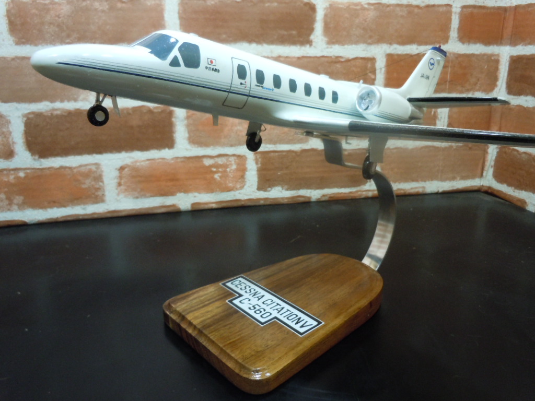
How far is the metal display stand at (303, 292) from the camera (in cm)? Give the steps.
Edges: (184, 340), (392, 186)
Physical size ≈ 22.7 cm
Size in the image = sqrt((392 - 184)^2 + (340 - 186)^2) = 259 px
Focal length ≈ 430 px
Depth = focal length * physical size / size in the image = 430 * 22.7 / 259 = 37.7 cm
